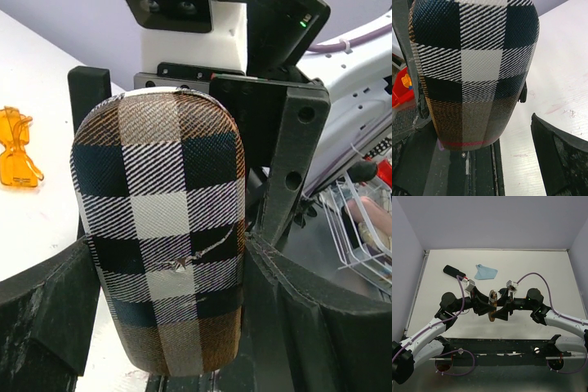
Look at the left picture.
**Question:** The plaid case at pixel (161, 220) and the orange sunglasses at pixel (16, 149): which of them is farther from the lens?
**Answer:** The orange sunglasses, by depth.

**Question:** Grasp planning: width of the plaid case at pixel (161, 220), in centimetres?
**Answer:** Approximately 5.8cm.

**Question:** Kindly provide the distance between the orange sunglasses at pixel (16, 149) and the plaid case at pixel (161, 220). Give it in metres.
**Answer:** About 0.409m.

